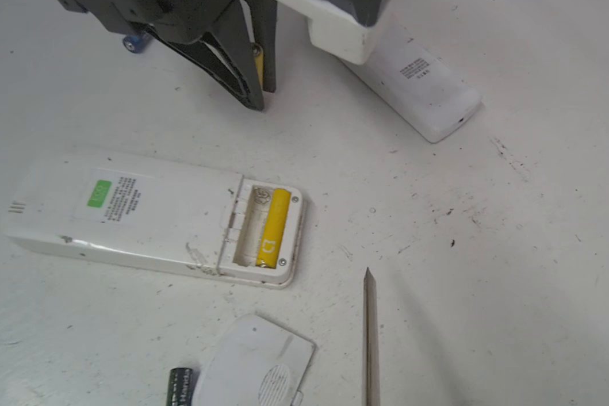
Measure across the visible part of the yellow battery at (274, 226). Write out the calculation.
Actual size ~ 4.3 cm
Endpoints: (265, 267), (283, 189)
Size in the image = sqrt((283 - 265)**2 + (267 - 189)**2) = 80 px
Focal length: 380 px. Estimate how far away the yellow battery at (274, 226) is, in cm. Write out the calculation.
Distance = focal length * actual size / size in the image = 380 * 4.3 / 80 = 20.4 cm
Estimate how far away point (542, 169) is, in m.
0.273
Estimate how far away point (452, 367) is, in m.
0.197
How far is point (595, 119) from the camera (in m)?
0.308
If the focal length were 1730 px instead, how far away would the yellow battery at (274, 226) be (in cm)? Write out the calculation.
Distance = focal length * actual size / size in the image = 1730 * 4.3 / 80 = 93.0 cm
